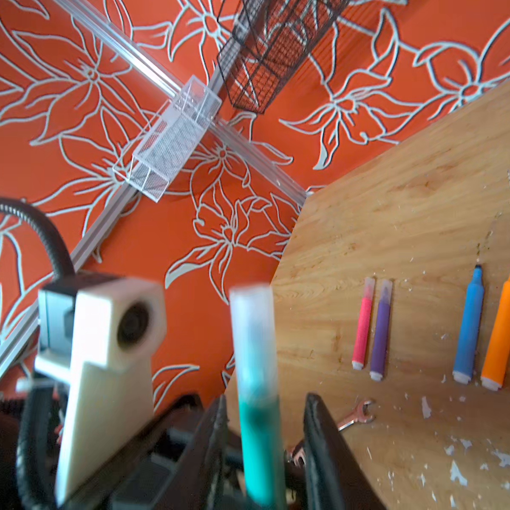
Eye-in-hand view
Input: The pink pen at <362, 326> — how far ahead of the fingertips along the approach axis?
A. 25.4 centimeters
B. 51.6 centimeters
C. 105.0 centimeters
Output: A
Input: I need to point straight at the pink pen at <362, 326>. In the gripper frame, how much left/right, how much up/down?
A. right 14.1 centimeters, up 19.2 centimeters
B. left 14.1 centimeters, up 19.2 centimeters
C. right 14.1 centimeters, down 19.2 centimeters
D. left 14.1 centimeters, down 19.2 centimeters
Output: C
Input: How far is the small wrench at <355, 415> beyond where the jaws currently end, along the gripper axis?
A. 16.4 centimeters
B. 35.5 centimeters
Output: A
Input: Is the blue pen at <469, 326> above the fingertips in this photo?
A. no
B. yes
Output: B
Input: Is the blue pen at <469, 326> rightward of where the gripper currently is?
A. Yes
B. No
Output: A
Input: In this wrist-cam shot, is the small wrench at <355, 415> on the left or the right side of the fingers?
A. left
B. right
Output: B
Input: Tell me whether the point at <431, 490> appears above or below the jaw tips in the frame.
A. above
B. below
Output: B
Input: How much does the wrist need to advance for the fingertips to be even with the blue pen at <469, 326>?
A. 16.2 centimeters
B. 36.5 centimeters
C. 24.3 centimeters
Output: A
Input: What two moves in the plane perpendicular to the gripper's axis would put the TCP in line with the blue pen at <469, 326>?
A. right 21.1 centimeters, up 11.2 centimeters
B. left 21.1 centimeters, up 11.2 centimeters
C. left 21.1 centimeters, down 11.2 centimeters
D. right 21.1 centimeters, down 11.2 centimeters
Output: D
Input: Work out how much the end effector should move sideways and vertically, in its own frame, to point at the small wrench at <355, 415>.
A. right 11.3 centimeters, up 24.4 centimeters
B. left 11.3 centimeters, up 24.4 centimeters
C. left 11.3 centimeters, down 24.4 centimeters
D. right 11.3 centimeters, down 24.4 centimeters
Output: D
